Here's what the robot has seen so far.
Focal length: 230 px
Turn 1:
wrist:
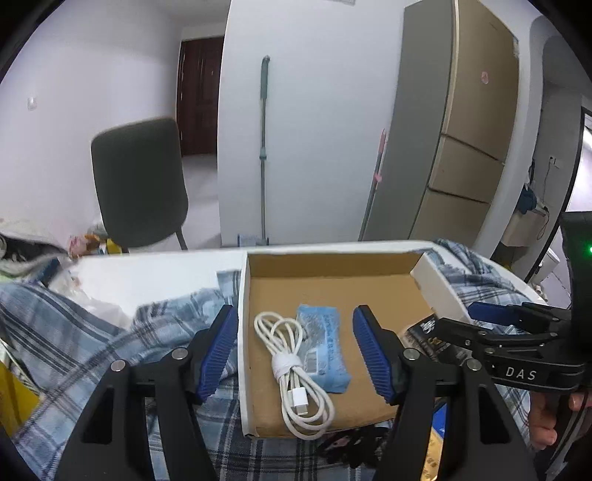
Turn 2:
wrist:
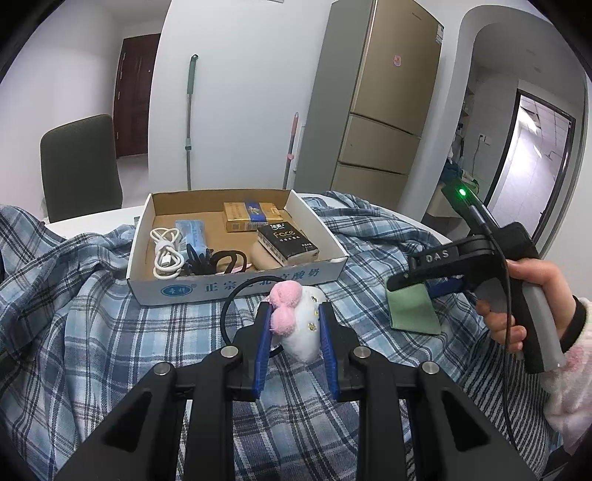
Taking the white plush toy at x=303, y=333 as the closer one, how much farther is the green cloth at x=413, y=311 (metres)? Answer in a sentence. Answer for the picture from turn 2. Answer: Measured from the camera, the green cloth at x=413, y=311 sits behind the white plush toy at x=303, y=333 by 0.144 metres.
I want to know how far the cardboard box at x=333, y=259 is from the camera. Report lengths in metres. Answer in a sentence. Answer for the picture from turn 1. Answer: The range from the camera to the cardboard box at x=333, y=259 is 0.266 metres.
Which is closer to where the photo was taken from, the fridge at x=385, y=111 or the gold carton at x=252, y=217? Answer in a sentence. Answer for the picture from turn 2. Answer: Of the fridge at x=385, y=111 and the gold carton at x=252, y=217, the camera is closer to the gold carton.
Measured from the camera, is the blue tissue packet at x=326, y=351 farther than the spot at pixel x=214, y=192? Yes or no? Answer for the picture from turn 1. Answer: No.
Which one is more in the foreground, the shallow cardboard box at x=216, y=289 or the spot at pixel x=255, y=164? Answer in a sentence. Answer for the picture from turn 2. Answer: Of the two, the shallow cardboard box at x=216, y=289 and the spot at pixel x=255, y=164, the one nearest the camera is the shallow cardboard box at x=216, y=289.
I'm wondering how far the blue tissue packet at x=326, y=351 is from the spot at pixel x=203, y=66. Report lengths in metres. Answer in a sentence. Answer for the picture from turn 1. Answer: A string stretched from the spot at pixel x=203, y=66 to the blue tissue packet at x=326, y=351 would measure 4.014 metres.
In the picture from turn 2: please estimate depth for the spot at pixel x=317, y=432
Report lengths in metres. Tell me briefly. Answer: The depth of the spot at pixel x=317, y=432 is 0.129 metres.
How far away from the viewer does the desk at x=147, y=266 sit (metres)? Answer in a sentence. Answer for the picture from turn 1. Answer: The distance from the camera to the desk at x=147, y=266 comes out to 0.272 metres.
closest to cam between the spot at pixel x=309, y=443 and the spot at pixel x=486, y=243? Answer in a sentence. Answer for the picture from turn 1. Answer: Of the spot at pixel x=309, y=443 and the spot at pixel x=486, y=243, nearest the camera position is the spot at pixel x=309, y=443.
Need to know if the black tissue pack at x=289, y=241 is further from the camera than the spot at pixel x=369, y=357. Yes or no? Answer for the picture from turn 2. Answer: Yes.
